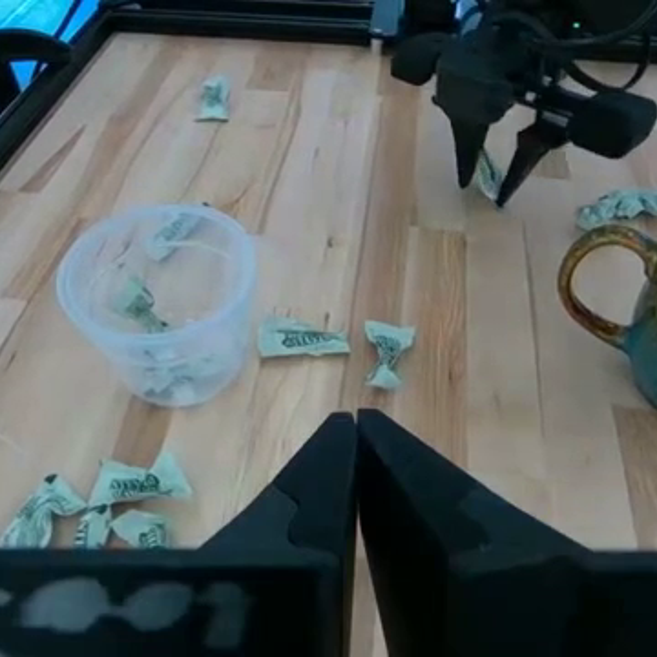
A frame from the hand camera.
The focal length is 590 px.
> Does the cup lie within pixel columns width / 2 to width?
no
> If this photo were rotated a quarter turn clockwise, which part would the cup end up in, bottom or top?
top
